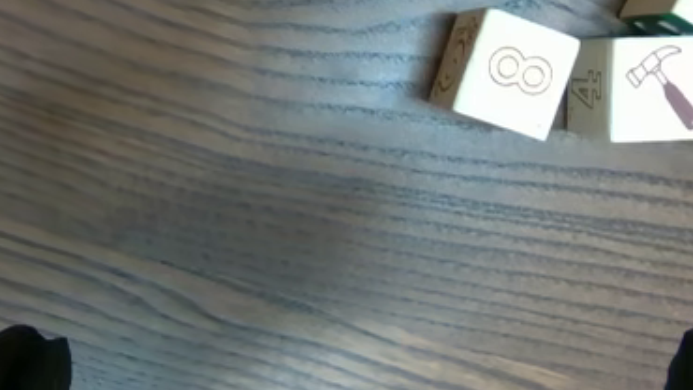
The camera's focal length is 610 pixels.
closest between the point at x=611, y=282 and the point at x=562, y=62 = the point at x=562, y=62
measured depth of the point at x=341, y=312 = 21 centimeters
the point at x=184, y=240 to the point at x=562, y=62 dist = 13 centimeters
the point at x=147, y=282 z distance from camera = 20 centimeters
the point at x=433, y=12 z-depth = 19 centimeters
